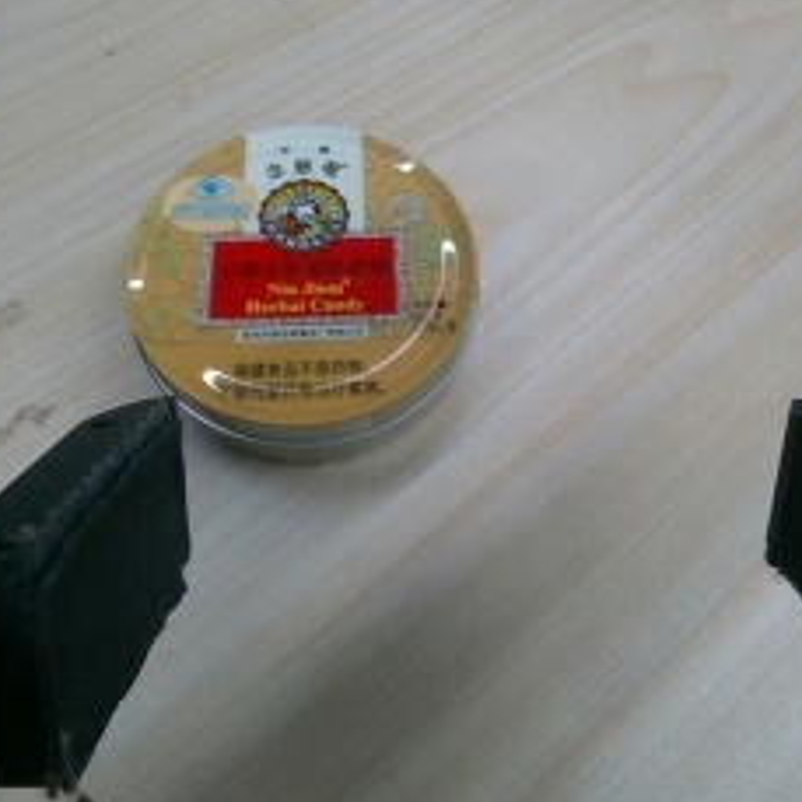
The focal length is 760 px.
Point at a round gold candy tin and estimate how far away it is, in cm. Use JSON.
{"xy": [302, 267], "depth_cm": 15.0}
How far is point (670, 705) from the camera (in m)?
0.143
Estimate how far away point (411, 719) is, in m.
0.141
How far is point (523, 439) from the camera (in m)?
0.163
